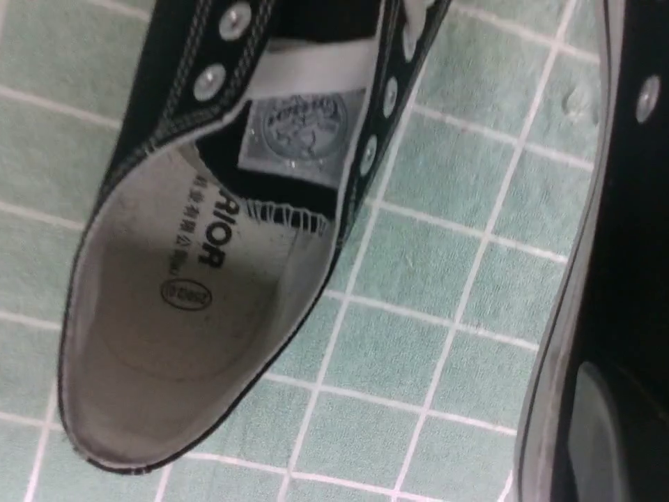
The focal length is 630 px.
Input: Give me the direct distance from the surface at (328, 28) to the surface at (351, 171). Report lengths in cm.
Output: Approximately 3.5 centimeters.
Input: camera to the surface at (456, 238) distance pls
Report lengths in cm.
Output: Approximately 25.0 centimeters.
Input: How far from the camera would you say the surface at (49, 254) is, in cm?
Output: Approximately 23.8 centimeters.
Input: Could you work out the distance between the surface at (474, 355) and the surface at (49, 254), in cm?
Output: Approximately 16.9 centimeters.
Input: Of the surface at (351, 171) and the surface at (474, 355), which is a longer way from the camera?
Output: The surface at (474, 355).
